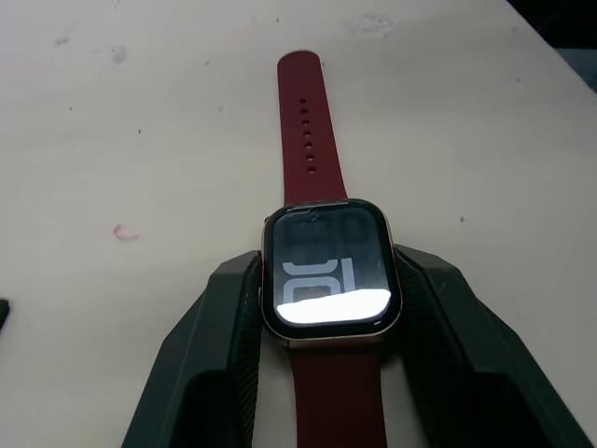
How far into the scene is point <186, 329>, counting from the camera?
67 millimetres

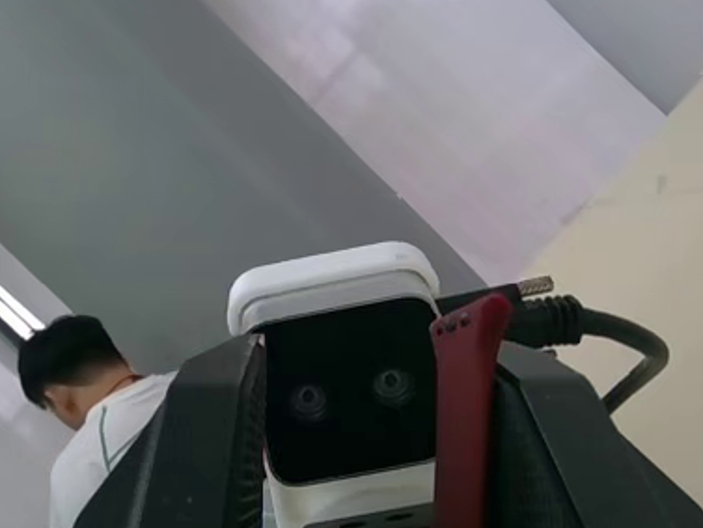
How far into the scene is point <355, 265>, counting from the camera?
147 millimetres

